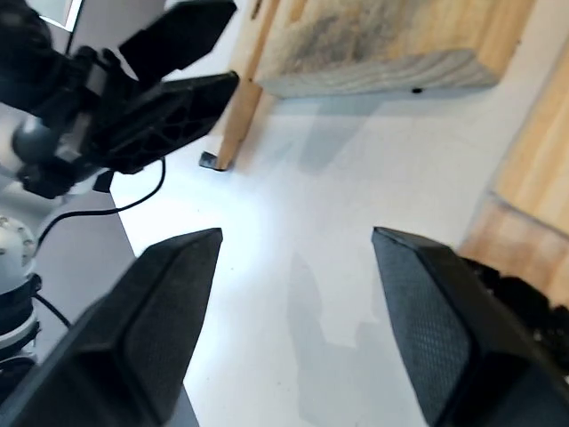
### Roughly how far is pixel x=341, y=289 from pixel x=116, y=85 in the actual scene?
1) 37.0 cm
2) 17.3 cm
2

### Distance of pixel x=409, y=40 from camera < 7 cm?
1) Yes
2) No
2

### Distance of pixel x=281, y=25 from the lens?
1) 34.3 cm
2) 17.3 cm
2

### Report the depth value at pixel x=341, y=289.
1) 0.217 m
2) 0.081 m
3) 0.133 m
3

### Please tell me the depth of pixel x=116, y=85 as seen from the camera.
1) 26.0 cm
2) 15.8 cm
2

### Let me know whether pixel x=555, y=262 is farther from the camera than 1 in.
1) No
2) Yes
2

